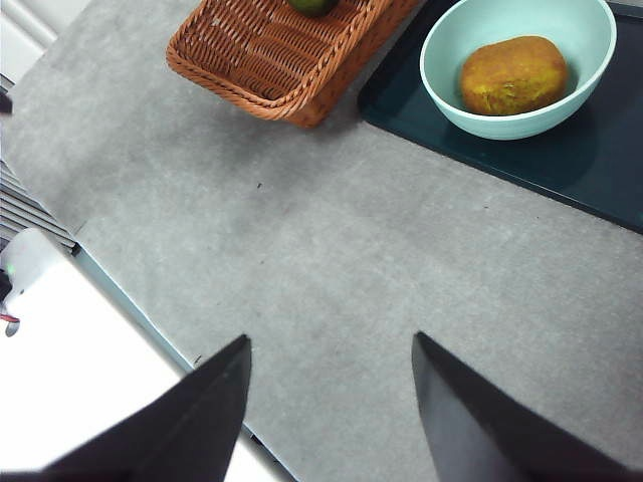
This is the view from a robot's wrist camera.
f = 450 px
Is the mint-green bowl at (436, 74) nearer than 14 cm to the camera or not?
no
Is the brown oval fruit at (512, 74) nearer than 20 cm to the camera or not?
no
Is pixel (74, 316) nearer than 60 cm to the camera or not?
yes
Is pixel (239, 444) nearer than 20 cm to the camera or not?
no
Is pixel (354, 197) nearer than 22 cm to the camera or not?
no
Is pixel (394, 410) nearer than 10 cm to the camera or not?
no
